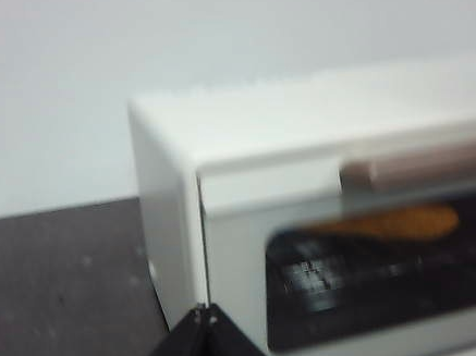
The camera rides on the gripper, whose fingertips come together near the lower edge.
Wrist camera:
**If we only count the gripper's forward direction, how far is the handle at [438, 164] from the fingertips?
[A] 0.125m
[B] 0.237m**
A

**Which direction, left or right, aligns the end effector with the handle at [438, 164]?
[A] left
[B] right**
B

